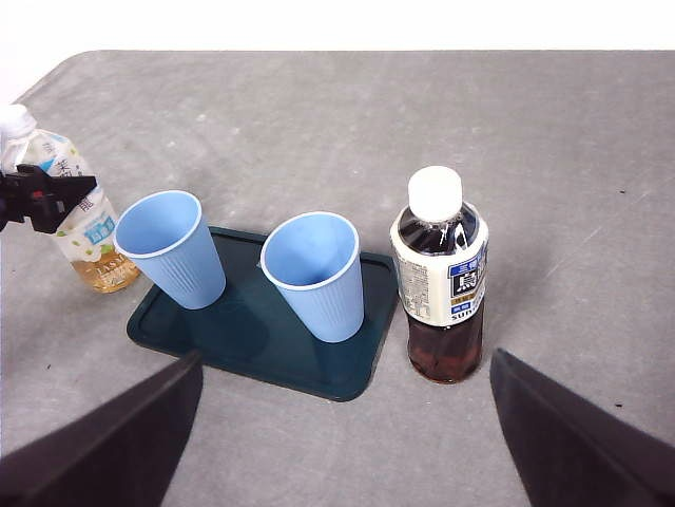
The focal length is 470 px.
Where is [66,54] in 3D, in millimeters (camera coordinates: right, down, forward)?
(-567, -402, 969)

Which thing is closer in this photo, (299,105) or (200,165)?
(200,165)

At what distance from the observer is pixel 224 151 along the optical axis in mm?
674

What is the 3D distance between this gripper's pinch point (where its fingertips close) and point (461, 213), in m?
0.187

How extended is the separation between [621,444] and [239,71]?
0.834 m

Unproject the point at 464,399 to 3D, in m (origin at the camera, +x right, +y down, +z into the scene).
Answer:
(0.100, 0.125, 0.403)

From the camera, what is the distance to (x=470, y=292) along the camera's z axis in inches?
12.36

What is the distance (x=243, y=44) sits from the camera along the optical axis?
84.3 cm

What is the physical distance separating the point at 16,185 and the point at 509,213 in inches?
18.60

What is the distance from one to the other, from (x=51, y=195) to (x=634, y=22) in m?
0.728

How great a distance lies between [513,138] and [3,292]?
0.646 meters

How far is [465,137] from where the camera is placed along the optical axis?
609mm

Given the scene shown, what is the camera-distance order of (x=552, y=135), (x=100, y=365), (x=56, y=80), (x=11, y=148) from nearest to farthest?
(x=11, y=148), (x=100, y=365), (x=552, y=135), (x=56, y=80)

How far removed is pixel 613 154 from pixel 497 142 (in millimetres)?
129

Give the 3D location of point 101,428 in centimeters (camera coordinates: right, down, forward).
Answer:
(-4.3, 3.1, 8.4)

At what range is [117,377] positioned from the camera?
471 mm

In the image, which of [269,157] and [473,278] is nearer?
[473,278]

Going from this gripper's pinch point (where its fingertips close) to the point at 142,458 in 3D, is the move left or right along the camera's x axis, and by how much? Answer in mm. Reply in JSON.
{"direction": "left", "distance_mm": 41}

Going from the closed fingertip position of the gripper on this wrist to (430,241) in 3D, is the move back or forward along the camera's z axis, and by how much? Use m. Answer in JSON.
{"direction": "forward", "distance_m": 0.164}

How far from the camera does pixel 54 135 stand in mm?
437

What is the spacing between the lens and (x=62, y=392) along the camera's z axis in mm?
471

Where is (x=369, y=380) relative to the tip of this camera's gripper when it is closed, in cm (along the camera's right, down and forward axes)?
(2.0, 8.6, 30.4)

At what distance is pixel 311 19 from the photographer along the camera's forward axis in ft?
2.530

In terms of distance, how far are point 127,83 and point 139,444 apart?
35.06 inches

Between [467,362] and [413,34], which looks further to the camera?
[413,34]

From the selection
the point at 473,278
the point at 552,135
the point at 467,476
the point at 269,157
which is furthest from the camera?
the point at 269,157

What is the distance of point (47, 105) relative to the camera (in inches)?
33.13
